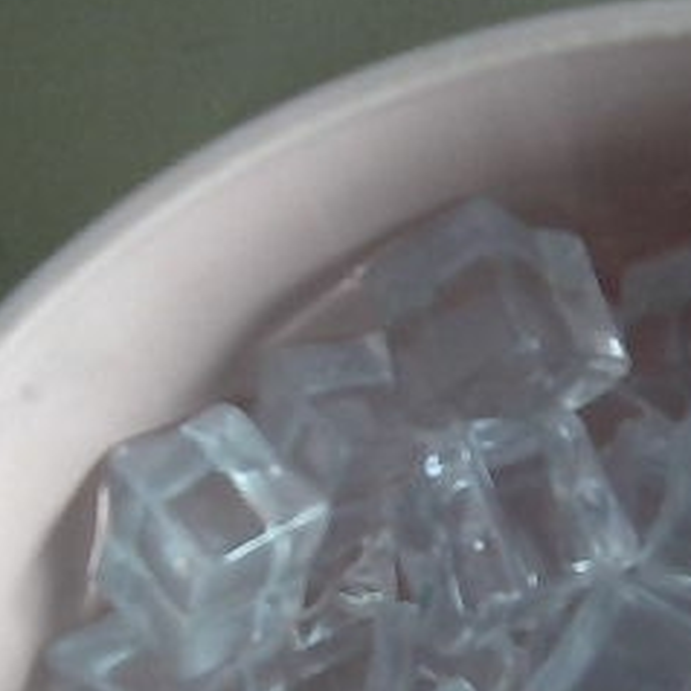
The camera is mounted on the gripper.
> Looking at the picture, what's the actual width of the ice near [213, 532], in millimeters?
31 millimetres.
